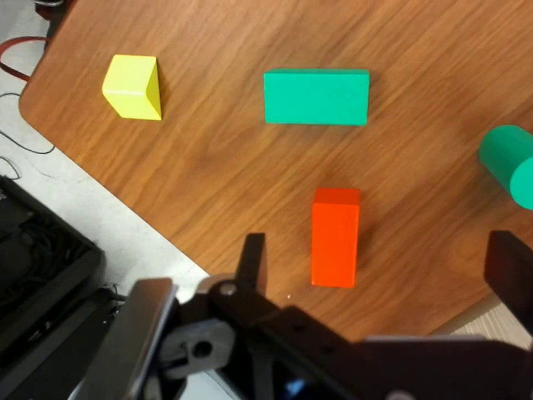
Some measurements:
[request] Looking at the green block near (316, 97), how wide is it? Roughly is fine.
[reply] About 33 millimeters, judging by the image.
[request] Looking at the picture, what's the actual width of the red block near (334, 242)? Roughly is fine.
[reply] Probably around 30 millimeters.
[request] how long the green block near (316, 97) is? Roughly is fine.
[reply] Around 63 millimeters, longest side.
[request] Tell me how long the red block near (334, 242) is, end to end. Roughly is fine.
[reply] Approximately 69 millimeters.
[request] Distance of the red block near (334, 242) relative to the green block near (316, 97)? Roughly is fine.
[reply] Just about 94 millimeters.
